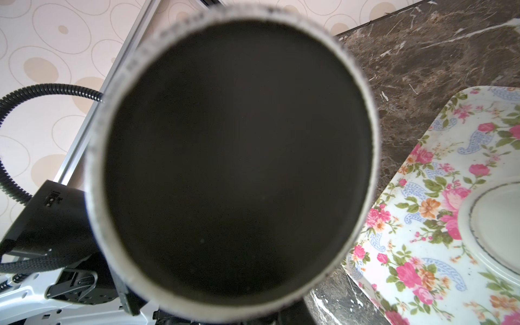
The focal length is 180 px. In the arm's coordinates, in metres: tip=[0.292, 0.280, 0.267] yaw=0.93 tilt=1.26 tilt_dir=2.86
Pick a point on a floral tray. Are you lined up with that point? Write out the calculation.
Floral tray: at (418, 272)
Going straight down, the gripper lands at: (400, 286)
Error right in the image ≈ 0.025 m
Error up in the image ≈ 0.012 m
Image right, in the arm's axes = (cos(yaw), sin(yaw)) = (cos(0.93), sin(0.93)) = (0.598, 0.802)
Image up, in the arm's axes = (-sin(yaw), cos(yaw)) = (-0.802, 0.598)
Move = error right × image right + error up × image up = 0.025 × (0.598, 0.802) + 0.012 × (-0.802, 0.598) = (0.005, 0.027) m
Target = tip + move = (0.292, 0.280) + (0.005, 0.027) = (0.297, 0.307) m
Length of the move = √(0.005² + 0.027²) = 0.027 m
Lined up (within 0.02 m)? 0.027 ≥ 0.02, so no
